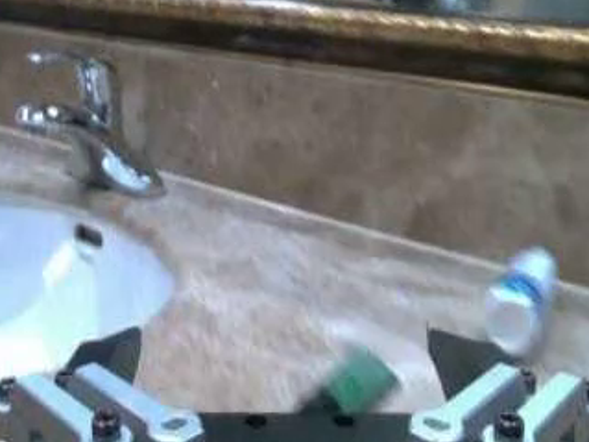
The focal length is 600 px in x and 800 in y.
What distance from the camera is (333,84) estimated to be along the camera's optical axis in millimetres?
644

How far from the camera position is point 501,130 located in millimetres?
575

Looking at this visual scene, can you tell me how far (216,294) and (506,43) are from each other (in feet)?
1.02

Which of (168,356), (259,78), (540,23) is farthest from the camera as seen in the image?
(259,78)

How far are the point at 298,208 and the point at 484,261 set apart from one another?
0.674 ft

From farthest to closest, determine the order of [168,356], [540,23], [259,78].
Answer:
1. [259,78]
2. [540,23]
3. [168,356]

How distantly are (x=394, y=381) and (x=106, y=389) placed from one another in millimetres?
303

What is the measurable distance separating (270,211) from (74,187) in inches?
9.72

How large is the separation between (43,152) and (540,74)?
25.47 inches

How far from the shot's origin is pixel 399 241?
24.88 inches

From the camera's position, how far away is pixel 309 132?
0.67m

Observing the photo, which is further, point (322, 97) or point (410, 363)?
point (322, 97)

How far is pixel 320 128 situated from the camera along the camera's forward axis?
660 millimetres

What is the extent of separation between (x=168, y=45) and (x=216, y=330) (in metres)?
0.38

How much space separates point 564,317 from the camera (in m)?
0.52

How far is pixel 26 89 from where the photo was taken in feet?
2.85

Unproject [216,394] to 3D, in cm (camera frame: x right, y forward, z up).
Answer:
(-5.1, 39.3, -8.3)

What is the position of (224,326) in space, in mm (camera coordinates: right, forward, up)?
(-55, 469, -60)

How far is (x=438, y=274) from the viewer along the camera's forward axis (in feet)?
1.89

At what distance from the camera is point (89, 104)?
2.255 ft

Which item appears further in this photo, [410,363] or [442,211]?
[442,211]

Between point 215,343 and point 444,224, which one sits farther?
point 444,224

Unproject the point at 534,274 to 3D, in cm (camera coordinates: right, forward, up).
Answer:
(18.6, 48.4, -3.0)
